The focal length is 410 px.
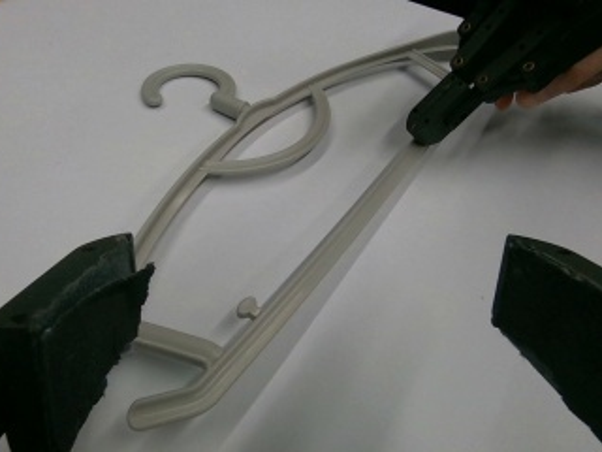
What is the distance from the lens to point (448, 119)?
248 mm

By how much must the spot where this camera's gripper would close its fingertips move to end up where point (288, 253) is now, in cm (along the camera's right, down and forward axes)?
(-1.1, 0.8, 9.7)

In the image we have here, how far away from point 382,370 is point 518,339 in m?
0.094

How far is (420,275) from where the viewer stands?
0.213 m

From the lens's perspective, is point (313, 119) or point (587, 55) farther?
point (313, 119)

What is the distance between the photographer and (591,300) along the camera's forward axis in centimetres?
7.5

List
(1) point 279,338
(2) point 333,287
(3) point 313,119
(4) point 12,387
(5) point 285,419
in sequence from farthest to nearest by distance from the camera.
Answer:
(3) point 313,119, (2) point 333,287, (1) point 279,338, (5) point 285,419, (4) point 12,387

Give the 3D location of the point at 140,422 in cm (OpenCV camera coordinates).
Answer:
(-5.9, 7.2, 14.5)

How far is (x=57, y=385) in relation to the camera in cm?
6.2

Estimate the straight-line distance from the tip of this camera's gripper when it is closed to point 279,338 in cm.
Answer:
8.1

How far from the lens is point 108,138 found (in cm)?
24.7

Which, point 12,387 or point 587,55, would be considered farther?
point 587,55

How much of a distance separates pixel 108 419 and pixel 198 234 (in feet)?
0.306

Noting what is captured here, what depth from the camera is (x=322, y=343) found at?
181 mm

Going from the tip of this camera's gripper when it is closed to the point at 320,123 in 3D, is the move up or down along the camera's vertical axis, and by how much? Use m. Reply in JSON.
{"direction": "up", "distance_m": 0.076}

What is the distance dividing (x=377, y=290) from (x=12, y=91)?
271 millimetres

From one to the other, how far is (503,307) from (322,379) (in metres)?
0.096

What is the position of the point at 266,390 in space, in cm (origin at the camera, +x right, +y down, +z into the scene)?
(-1.4, 6.7, 16.4)

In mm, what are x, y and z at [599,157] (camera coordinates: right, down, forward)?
(217, -50, 307)

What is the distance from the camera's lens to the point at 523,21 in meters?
0.226

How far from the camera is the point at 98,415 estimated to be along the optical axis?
5.85 inches

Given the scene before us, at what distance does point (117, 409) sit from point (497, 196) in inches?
9.42

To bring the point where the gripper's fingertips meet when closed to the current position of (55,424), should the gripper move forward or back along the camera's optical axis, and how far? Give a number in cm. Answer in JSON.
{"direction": "back", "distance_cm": 5.1}

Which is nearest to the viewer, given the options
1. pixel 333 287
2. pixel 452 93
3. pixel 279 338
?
pixel 279 338

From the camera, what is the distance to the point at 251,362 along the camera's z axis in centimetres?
17.1

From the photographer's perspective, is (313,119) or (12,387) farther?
(313,119)

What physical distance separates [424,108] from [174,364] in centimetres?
20.2
